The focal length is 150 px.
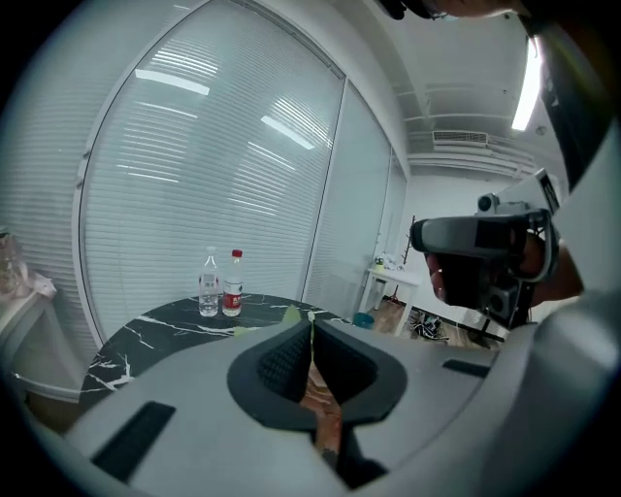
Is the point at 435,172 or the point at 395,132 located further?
the point at 435,172

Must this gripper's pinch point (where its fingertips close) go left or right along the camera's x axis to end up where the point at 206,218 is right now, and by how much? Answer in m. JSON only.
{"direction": "left", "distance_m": 0.416}

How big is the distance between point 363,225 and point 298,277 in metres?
0.826

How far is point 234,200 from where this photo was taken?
55.4cm

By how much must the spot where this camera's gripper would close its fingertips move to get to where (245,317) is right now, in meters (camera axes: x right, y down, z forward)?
(-0.233, 0.189, 0.344)

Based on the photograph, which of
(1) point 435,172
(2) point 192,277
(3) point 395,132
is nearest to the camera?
(2) point 192,277

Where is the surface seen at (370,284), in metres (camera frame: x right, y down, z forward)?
(0.706, 0.444, 1.652)

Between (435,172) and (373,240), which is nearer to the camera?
(373,240)

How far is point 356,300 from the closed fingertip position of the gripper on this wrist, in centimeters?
172.8

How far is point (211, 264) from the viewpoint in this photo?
0.388 meters

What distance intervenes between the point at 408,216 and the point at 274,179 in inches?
101.99

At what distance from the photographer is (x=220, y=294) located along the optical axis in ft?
1.808

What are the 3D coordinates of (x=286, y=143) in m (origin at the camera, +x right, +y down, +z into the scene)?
(-0.123, -0.529, 0.642)

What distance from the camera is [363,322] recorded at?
136.8cm

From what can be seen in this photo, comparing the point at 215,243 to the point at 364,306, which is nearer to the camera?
the point at 215,243

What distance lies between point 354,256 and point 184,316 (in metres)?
1.283

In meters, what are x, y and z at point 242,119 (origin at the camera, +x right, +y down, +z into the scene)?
(-0.292, -0.543, 0.468)

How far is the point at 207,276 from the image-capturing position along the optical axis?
0.375 meters

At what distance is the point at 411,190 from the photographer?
2316 mm

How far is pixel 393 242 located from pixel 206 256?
2504 mm

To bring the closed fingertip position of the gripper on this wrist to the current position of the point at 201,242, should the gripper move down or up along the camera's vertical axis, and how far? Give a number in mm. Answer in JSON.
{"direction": "up", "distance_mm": 76}

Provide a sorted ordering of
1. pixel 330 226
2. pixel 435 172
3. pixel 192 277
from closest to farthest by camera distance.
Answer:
pixel 192 277, pixel 330 226, pixel 435 172

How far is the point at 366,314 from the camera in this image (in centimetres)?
138.8

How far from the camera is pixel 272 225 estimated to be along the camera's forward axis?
707 mm

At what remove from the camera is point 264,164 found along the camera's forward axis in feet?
1.968

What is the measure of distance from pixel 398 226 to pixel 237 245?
248.7cm

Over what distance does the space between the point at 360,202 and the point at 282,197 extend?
77.8cm
